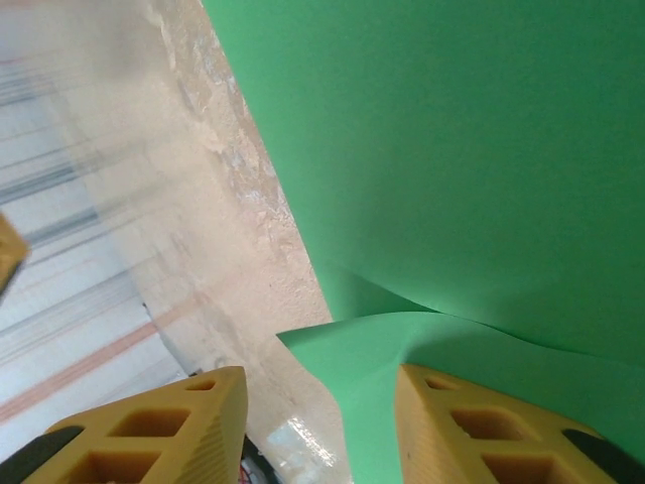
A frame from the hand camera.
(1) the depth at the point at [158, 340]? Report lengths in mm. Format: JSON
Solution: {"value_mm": 721}
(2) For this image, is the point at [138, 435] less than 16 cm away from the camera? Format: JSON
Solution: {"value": true}
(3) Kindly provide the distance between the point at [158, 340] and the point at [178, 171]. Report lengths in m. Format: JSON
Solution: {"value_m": 0.636}
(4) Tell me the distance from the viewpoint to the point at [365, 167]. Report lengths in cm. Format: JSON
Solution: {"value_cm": 7.6}
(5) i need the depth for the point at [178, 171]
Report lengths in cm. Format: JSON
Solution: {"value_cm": 17.0}
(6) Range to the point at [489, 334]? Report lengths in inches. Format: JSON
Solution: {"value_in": 2.8}
